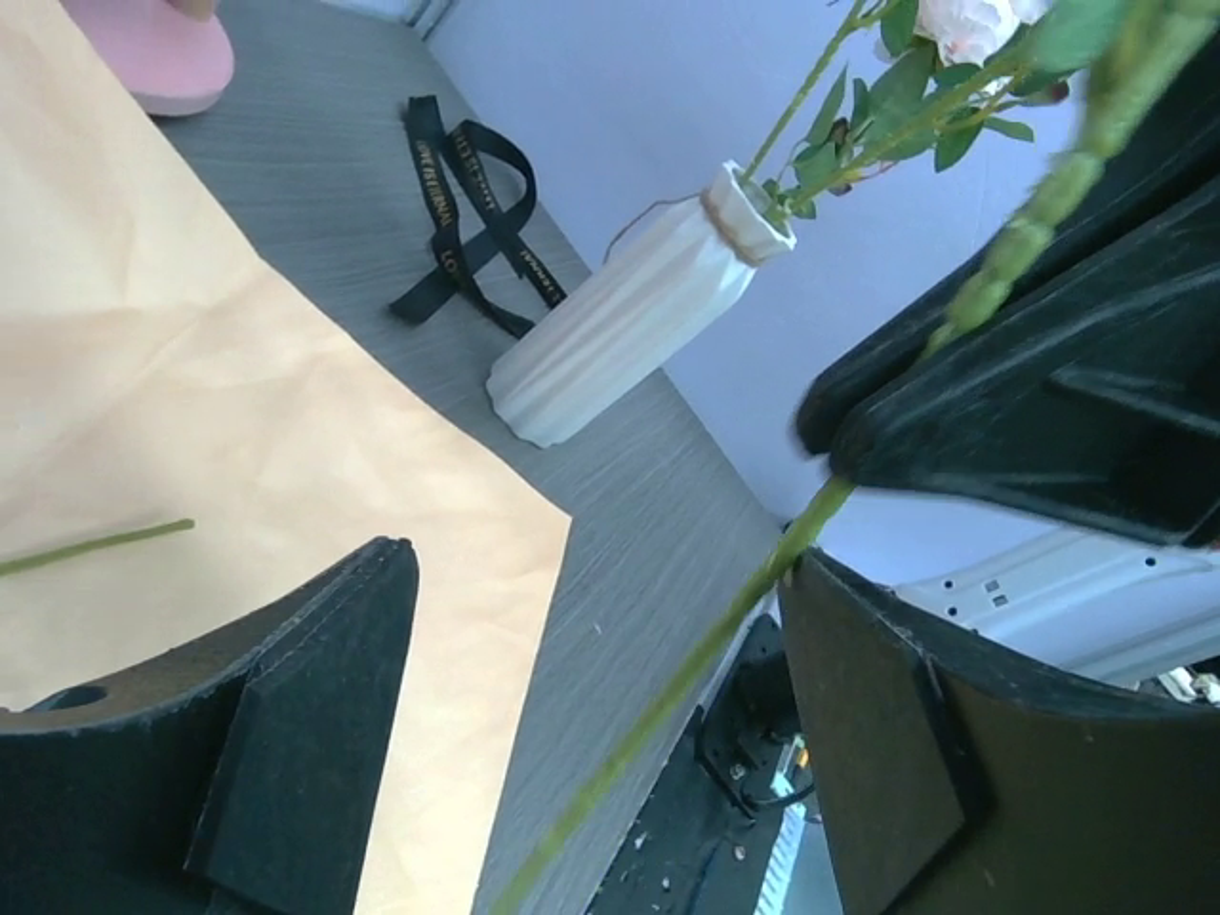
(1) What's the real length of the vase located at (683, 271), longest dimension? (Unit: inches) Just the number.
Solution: 9.5
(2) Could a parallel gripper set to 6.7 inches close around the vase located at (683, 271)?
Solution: yep
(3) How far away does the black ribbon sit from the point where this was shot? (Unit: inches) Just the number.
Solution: 27.4
